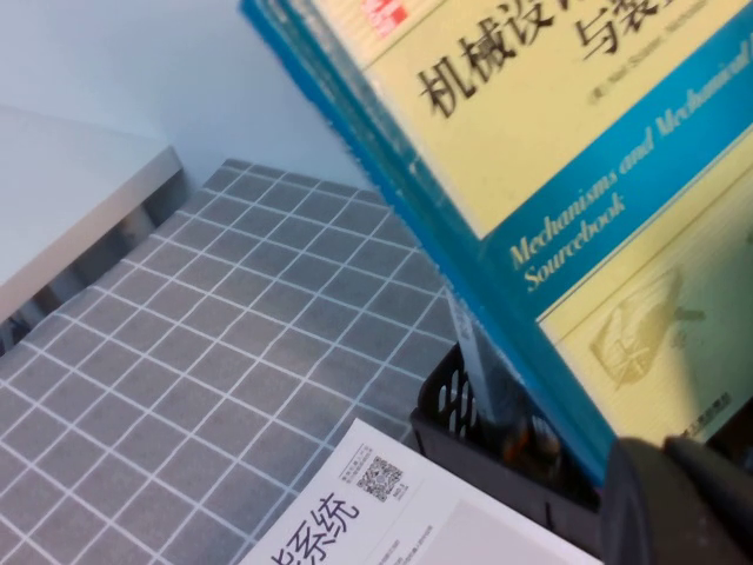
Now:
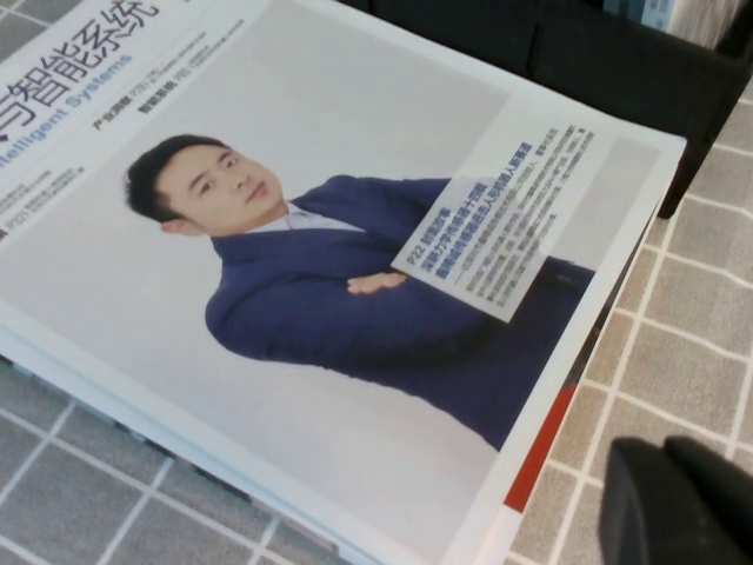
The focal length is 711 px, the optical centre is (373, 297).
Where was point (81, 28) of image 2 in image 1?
[295, 532]
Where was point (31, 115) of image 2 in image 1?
out of view
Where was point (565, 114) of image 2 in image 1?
out of view
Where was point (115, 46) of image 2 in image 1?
[322, 555]
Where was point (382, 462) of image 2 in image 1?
out of view
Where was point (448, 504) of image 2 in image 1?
out of view
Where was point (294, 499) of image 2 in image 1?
out of view
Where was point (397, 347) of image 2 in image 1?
out of view
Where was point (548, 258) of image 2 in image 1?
out of view
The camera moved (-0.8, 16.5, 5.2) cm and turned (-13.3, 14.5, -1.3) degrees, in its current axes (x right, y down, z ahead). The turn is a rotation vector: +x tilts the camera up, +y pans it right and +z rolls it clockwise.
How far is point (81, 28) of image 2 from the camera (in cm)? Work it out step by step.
Match in image 1: (295, 532)
Lens distortion: small
Corrected for the turn = (295, 532) rotated by (13.3, -14.5, 1.3) degrees = (108, 363)
Shift in y = 363 - 28 = 335 px
Pixels from centre = 363 - 297 = 66 px
Depth = (focal length * move down - pixels from centre * move ahead) / shift = (711 * 16.5 - 66 * 5.2) / 335 = (11731.5 - 343.2) / 335 = 11388.3 / 335 = 34.0 cm
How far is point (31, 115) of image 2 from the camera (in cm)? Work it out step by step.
Match in image 1: out of view, so can't triangulate
Depth by eye ≈ 31.7 cm
